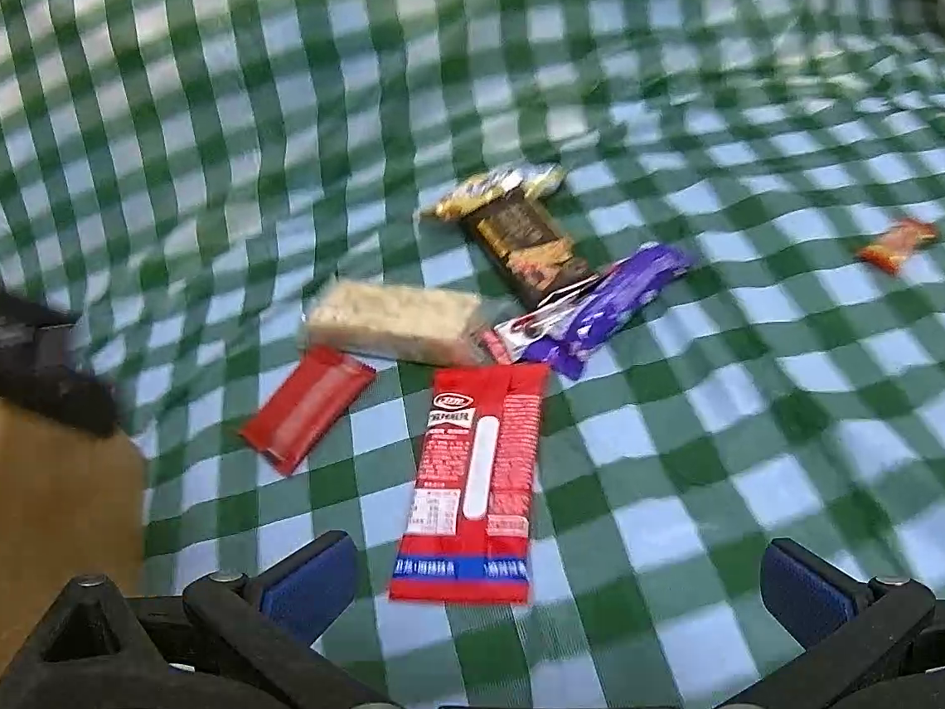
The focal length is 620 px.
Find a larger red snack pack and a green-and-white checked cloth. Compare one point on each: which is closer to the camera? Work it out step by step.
Larger red snack pack: at (467, 536), depth: about 26.6 cm
Green-and-white checked cloth: at (195, 87), depth: about 42.4 cm
Compare the depths: 26.6 < 42.4
Answer: larger red snack pack
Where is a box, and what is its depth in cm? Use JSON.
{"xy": [57, 488], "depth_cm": 23.1}
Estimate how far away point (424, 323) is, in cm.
33.5
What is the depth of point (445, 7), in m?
0.45
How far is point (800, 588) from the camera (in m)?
0.11
